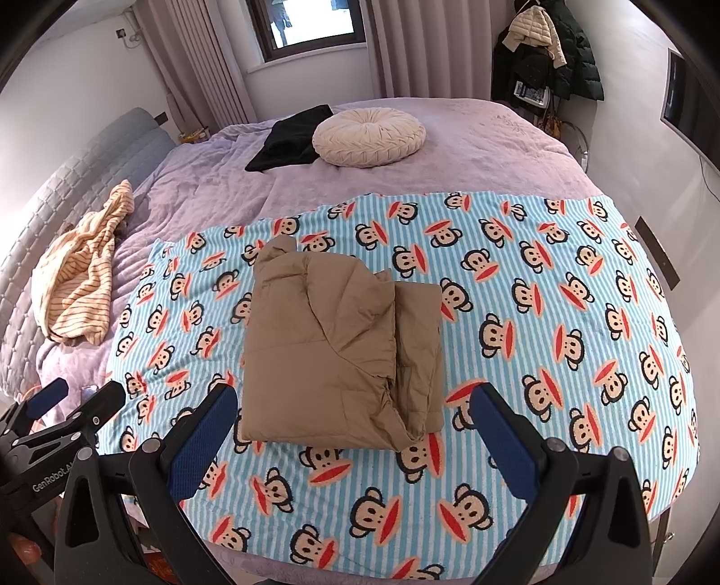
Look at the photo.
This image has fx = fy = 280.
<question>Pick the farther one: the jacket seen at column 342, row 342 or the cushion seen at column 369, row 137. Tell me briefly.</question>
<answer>That would be the cushion.</answer>
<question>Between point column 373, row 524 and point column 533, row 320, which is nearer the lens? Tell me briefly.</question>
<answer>I'd say point column 373, row 524.</answer>
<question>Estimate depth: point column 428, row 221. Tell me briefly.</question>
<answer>59.5 centimetres or so.</answer>
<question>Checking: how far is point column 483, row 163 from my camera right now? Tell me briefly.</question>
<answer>I'd estimate 69.9 centimetres.</answer>
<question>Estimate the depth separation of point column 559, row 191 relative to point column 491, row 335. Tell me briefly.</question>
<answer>14.9 centimetres, approximately.</answer>
